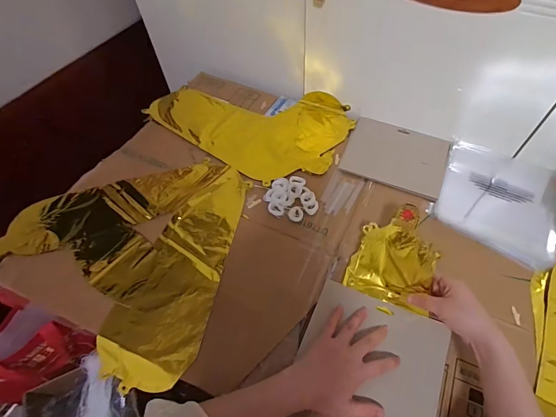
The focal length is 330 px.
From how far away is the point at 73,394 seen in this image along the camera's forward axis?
3.068 ft

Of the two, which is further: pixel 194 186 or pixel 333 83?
pixel 333 83

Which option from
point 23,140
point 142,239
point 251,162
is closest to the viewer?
point 142,239

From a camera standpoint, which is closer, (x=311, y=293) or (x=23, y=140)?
(x=311, y=293)

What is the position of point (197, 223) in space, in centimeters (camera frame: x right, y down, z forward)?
(-13.7, 2.6, 58.7)

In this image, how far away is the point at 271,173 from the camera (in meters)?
0.63

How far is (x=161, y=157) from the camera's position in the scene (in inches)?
26.45

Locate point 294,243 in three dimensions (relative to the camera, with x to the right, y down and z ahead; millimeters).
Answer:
(29, 59, 559)

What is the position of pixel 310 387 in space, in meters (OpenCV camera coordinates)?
(0.041, 0.219, 0.400)

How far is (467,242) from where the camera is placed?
1.816ft

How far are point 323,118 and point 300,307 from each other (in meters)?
0.43

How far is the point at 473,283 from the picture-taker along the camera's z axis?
1.712 feet

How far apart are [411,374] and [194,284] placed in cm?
33.9

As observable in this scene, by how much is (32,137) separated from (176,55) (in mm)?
425

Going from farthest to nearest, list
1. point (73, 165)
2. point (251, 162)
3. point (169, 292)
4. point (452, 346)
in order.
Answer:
point (73, 165)
point (251, 162)
point (169, 292)
point (452, 346)

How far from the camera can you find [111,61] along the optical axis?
1.00 m

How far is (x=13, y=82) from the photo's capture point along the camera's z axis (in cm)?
92.1

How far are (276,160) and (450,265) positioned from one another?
37.0 centimetres

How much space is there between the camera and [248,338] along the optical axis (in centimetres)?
48.0

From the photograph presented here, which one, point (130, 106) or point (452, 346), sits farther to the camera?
point (130, 106)

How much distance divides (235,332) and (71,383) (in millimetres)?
719

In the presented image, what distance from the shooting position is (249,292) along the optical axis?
51.2 cm

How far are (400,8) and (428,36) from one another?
0.240ft
